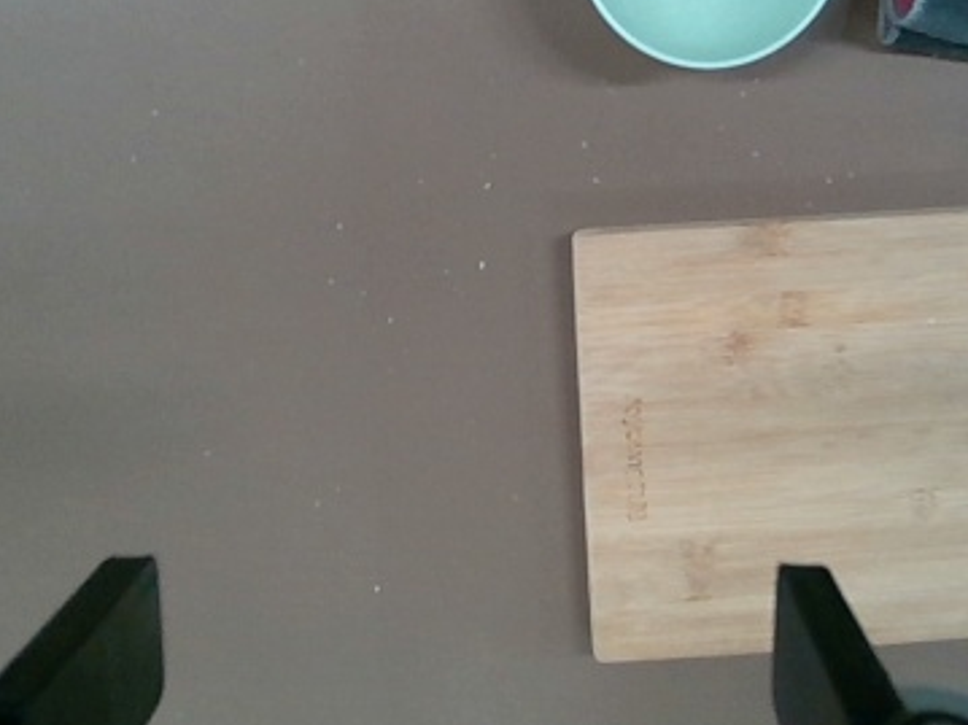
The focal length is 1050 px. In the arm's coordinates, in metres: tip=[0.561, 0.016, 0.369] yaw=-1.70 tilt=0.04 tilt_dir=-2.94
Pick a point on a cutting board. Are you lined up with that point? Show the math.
Cutting board: pixel (804, 394)
Where the gripper would land: (507, 214)
Offset right in the picture ≈ 0.151 m
Offset up in the picture ≈ -0.094 m
Picture right, in the arm's axes = (cos(yaw), sin(yaw)) = (cos(-1.70), sin(-1.70)) = (-0.129, -0.992)
Picture up, in the arm's axes = (-sin(yaw), cos(yaw)) = (0.992, -0.129)
Move = offset right × picture right + offset up × picture up = 0.151 × (-0.129, -0.992) + (-0.094) × (0.992, -0.129) = (-0.113, -0.138) m
Target = tip + move = (0.561, 0.016) + (-0.113, -0.138) = (0.448, -0.122) m
Length of the move = √((-0.113)² + (-0.138)²) = 0.178 m
Lined up (within 0.02 m)? 0.178 ≥ 0.02, so no
